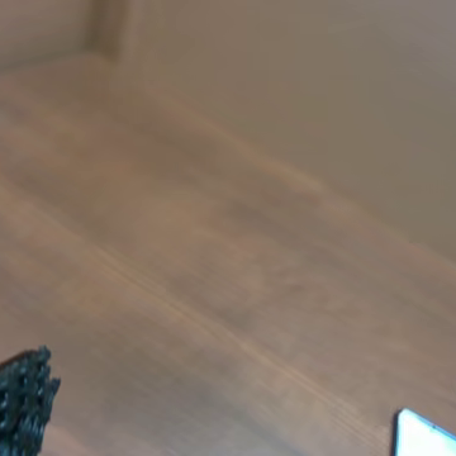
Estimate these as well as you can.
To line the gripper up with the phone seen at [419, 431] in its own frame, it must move 28.6 cm down.
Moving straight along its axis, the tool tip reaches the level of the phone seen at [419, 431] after 20.5 cm.
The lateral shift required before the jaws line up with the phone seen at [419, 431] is 17.0 cm to the right.
